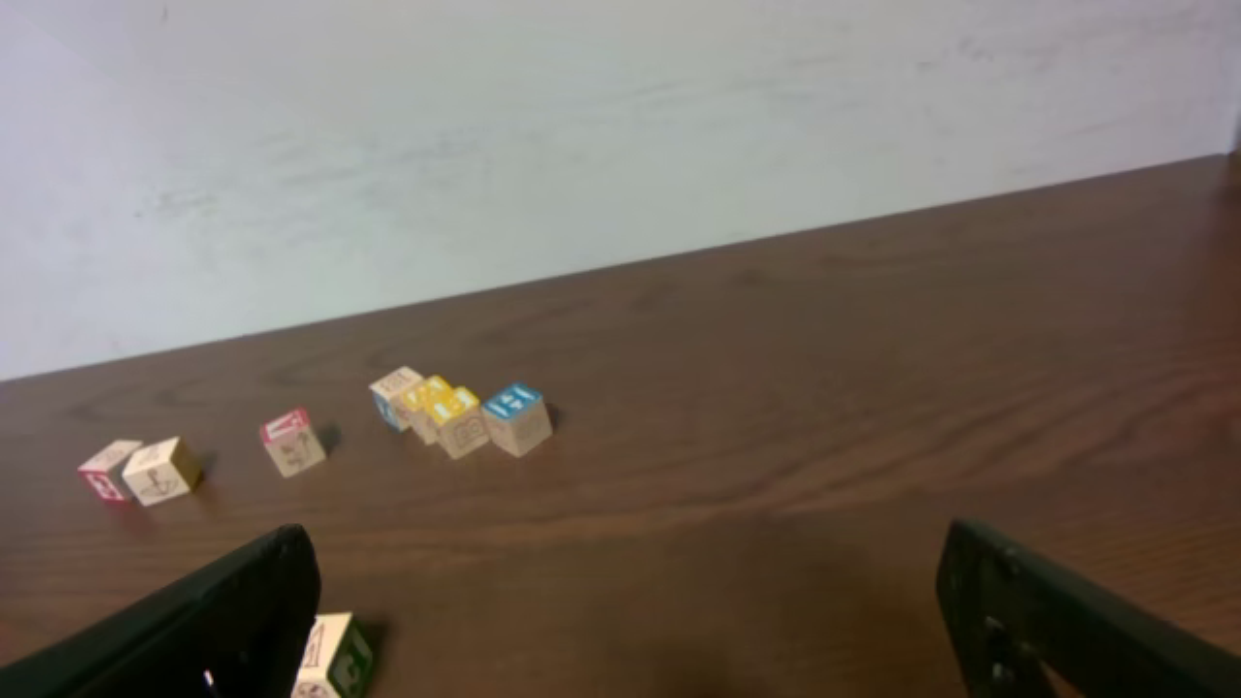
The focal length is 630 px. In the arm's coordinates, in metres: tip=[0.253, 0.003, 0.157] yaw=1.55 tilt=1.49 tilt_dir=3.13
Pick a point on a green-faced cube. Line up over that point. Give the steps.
Green-faced cube: at (338, 660)
Where the gripper would land: below the picture
Error right in the picture: about -0.149 m
Error up in the picture: about 0.098 m
Picture right, in the arm's axes = (cos(yaw), sin(yaw)) = (cos(1.55), sin(1.55)) = (0.021, 1.000)
Picture up, in the arm's axes = (-sin(yaw), cos(yaw)) = (-1.000, 0.021)
Move = error right * picture right + error up * picture up = -0.149 * (0.021, 1.000) + 0.098 * (-1.000, 0.021) = (-0.101, -0.147) m
New position = tip + move = (0.253, 0.003) + (-0.101, -0.147) = (0.152, -0.144) m
Length of the move = sqrt((-0.101)^2 + (-0.147)^2) = 0.178 m
Already lined up (within 0.02 m)? 0.178 >= 0.02, so no
